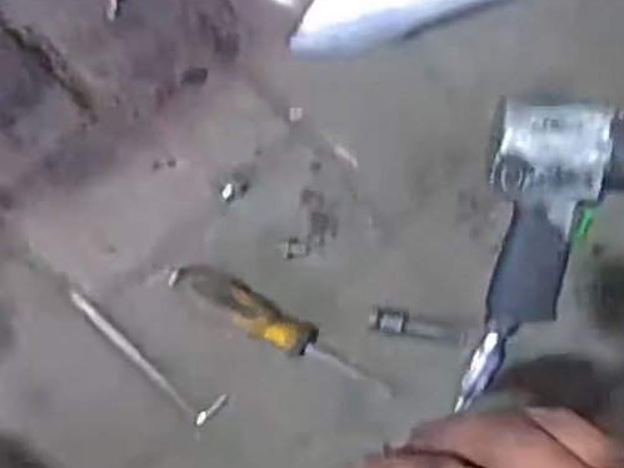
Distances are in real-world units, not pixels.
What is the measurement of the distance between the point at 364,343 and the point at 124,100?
25.6cm

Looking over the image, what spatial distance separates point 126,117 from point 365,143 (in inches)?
6.92

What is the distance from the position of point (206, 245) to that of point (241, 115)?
0.339 ft

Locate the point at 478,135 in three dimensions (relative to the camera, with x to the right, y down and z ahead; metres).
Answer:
(0.131, -0.077, 0.620)

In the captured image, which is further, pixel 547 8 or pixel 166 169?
pixel 166 169

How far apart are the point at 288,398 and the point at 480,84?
0.289m

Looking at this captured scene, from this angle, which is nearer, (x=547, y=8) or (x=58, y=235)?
(x=547, y=8)

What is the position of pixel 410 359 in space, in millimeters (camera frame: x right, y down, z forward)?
(80, 100, 640)

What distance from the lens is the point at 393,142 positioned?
63.1 cm

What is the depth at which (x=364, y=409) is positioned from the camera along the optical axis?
0.649m

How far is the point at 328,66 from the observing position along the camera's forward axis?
0.623 m

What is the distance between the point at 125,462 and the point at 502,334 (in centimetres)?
30.2

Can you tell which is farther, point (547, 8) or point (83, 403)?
point (83, 403)

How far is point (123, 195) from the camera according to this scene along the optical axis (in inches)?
25.75

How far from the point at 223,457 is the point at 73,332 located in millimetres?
147

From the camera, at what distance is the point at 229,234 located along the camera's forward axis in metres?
0.650

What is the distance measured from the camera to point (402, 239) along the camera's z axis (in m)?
0.638

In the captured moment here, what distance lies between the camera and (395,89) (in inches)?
24.52

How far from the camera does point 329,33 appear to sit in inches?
24.24

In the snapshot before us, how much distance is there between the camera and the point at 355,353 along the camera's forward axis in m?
0.648

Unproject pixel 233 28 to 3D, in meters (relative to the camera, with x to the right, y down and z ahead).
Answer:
(-0.054, -0.153, 0.624)
